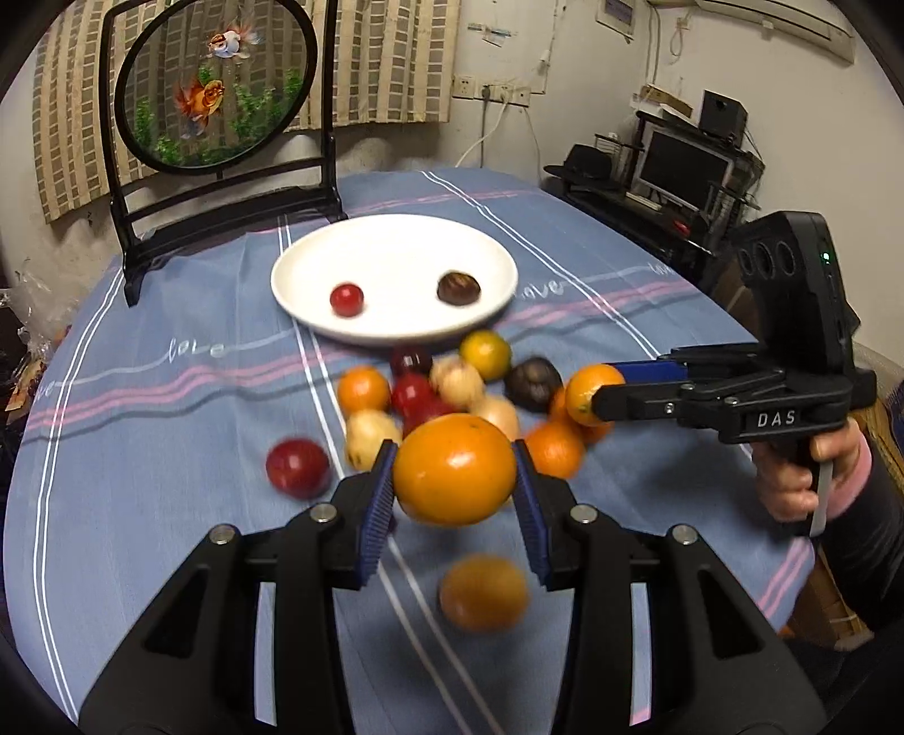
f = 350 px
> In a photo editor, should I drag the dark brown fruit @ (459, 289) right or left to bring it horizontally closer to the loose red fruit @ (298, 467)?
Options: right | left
left
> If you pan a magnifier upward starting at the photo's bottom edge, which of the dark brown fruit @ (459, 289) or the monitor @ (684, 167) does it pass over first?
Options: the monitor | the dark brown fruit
the dark brown fruit
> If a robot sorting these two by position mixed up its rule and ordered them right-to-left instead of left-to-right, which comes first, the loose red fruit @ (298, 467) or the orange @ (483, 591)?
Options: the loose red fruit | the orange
the orange
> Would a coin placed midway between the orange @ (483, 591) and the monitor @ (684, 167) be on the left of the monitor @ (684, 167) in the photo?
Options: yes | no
yes
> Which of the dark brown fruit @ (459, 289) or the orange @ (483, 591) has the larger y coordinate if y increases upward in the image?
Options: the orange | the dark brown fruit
the dark brown fruit
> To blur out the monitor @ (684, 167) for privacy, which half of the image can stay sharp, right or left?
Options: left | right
left
